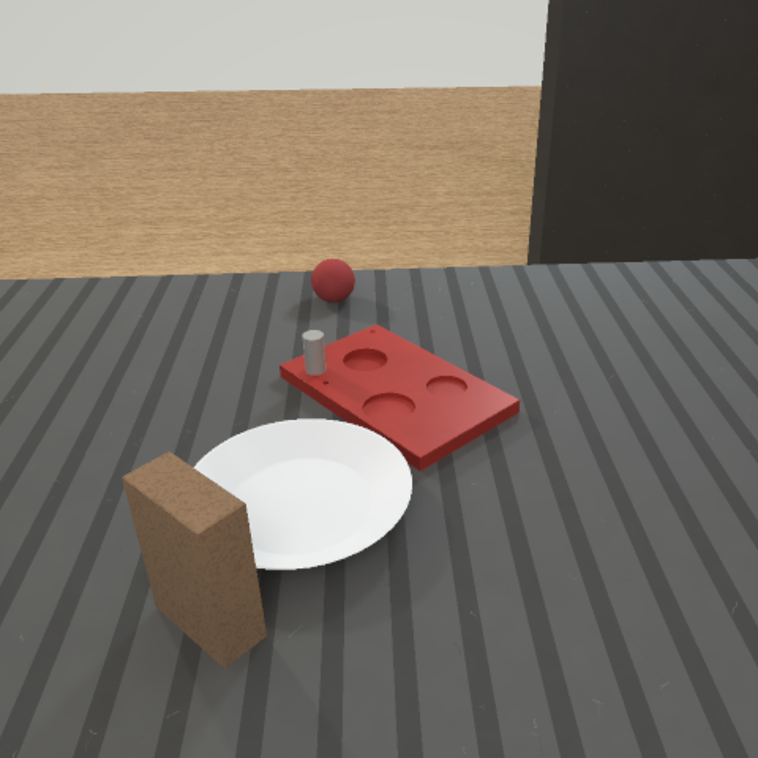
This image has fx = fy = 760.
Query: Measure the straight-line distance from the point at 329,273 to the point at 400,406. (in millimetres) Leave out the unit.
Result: 199
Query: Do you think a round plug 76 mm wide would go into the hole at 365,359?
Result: No
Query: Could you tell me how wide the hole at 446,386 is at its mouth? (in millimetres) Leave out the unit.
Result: 32
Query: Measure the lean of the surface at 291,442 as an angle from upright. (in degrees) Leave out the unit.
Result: 58
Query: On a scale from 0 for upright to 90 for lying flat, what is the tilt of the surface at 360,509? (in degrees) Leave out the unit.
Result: 89
